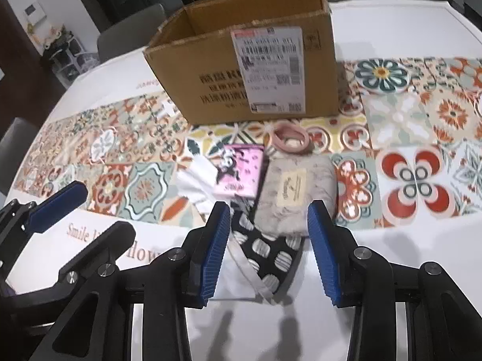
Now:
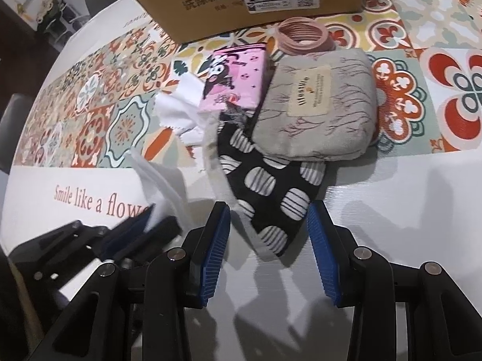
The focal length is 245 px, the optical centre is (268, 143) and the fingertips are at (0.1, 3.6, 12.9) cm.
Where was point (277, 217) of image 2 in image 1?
[272, 269]
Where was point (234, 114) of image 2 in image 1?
[240, 203]
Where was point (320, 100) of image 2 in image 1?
[298, 196]
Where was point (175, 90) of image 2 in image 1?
[189, 166]
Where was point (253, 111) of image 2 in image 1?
[253, 201]
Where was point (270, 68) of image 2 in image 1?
[265, 162]
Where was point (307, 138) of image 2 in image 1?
[289, 222]
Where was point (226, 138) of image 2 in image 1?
[236, 220]
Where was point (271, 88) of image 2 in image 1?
[265, 184]
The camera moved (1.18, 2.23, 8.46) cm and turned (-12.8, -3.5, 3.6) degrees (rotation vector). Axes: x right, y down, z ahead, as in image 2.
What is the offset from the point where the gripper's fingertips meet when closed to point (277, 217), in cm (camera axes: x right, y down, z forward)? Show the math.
In image 1: (272, 269)
Lens distortion: too large to triangulate
Depth ≈ 13.0 cm
Right of the camera ≈ 0.5 cm
Down from the camera ≈ 4.1 cm
Offset = (right, down, depth) - fingertips = (0.5, 4.1, 13.0) - (0.1, 3.6, 12.9) = (0.4, 0.5, 0.1) cm
Would the fingertips close on that exact spot? yes
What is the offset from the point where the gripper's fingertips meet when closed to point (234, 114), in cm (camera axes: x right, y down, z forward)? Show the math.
In image 1: (240, 203)
Lens distortion: too large to triangulate
Depth ≈ 16.1 cm
Right of the camera = (x - centre x) · depth / focal length = (234 - 268) · 16.1 / 245 = -2.2 cm
Down from the camera = (y - centre y) · depth / focal length = (114 - 143) · 16.1 / 245 = -1.9 cm
Offset = (right, down, depth) - fingertips = (-2.2, -1.9, 16.1) - (0.1, 3.6, 12.9) = (-2.3, -5.5, 3.2) cm
Would the fingertips close on that exact spot? no
